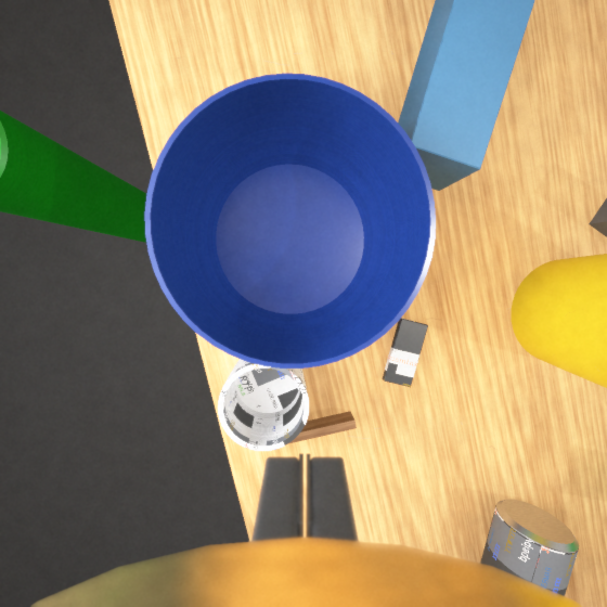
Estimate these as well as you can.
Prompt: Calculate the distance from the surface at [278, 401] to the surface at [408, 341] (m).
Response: 0.14

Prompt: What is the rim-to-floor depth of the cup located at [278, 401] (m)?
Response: 0.06

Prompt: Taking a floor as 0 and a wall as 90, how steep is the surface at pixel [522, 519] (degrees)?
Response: 90

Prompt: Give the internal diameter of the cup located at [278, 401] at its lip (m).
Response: 0.06

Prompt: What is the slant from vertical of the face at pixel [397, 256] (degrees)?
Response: 10

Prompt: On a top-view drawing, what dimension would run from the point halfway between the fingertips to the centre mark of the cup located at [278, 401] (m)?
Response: 0.05

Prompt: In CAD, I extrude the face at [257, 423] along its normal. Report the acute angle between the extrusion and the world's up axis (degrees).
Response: 89

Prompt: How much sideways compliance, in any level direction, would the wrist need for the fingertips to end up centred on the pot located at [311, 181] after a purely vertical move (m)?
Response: 0.08

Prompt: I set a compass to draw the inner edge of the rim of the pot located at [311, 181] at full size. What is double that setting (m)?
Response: 0.18

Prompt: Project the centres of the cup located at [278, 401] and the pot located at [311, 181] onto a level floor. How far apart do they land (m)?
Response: 0.13

